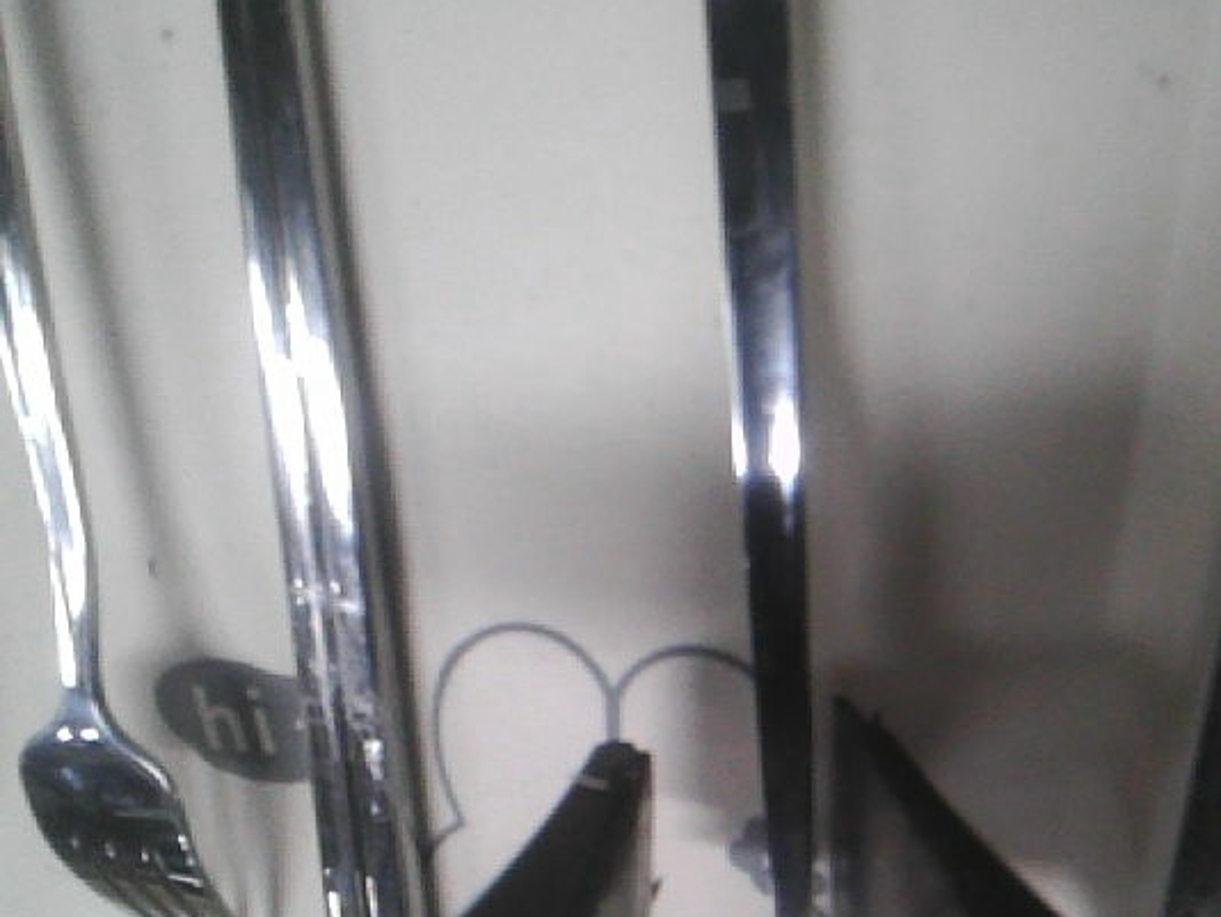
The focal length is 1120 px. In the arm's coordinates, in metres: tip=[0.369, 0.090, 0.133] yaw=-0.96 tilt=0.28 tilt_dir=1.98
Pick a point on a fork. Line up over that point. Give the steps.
Fork: pixel (104, 803)
Going straight down, the gripper lands at: (781, 764)
Gap right in the picture ≈ -0.089 m
Gap up in the picture ≈ -0.012 m
Picture right, in the arm's axes = (cos(yaw), sin(yaw)) = (cos(-0.96), sin(-0.96)) = (0.574, -0.819)
Picture up, in the arm's axes = (-sin(yaw), cos(yaw)) = (0.819, 0.574)
Move = gap right × picture right + gap up × picture up = -0.089 × (0.574, -0.819) + (-0.012) × (0.819, 0.574) = (-0.061, 0.066) m
Goal = tip + move = (0.369, 0.090) + (-0.061, 0.066) = (0.308, 0.156) m
Distance to move = √((-0.061)² + 0.066²) = 0.090 m
Lined up before moving (within 0.02 m)? 0.090 ≥ 0.02, so no
